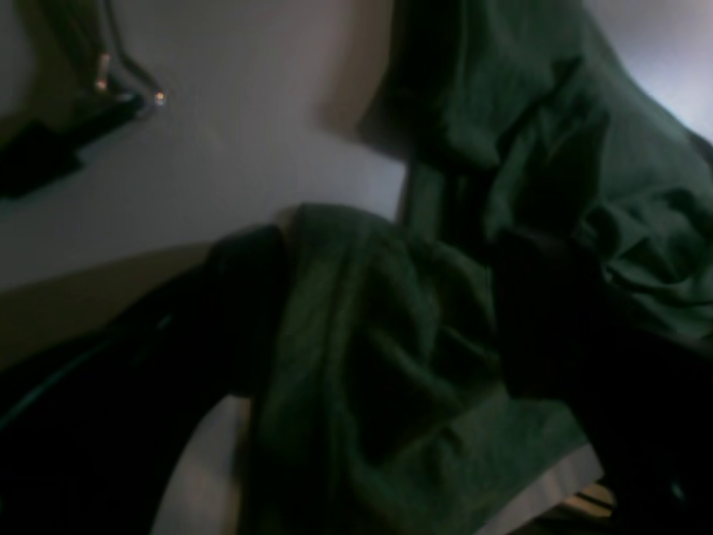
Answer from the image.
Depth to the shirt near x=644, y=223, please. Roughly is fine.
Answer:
0.24 m from the camera.
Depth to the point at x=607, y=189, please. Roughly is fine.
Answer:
0.22 m from the camera.
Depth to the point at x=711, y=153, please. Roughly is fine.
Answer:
0.31 m from the camera.
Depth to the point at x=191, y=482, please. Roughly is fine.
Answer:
0.11 m from the camera.
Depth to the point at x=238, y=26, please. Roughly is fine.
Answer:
0.12 m from the camera.
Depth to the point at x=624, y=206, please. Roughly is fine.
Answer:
0.23 m from the camera.
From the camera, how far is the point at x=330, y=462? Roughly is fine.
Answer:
I'd estimate 0.11 m.
